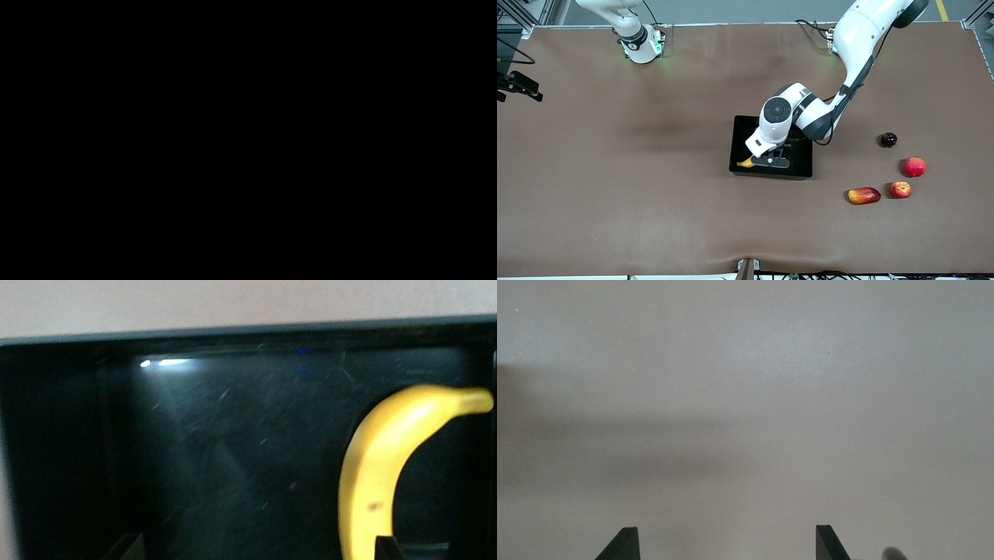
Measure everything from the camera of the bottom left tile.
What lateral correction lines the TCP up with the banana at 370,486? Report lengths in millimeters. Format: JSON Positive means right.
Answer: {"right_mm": 68}
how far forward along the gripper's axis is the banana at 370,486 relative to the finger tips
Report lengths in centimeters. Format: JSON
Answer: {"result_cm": 9.7}
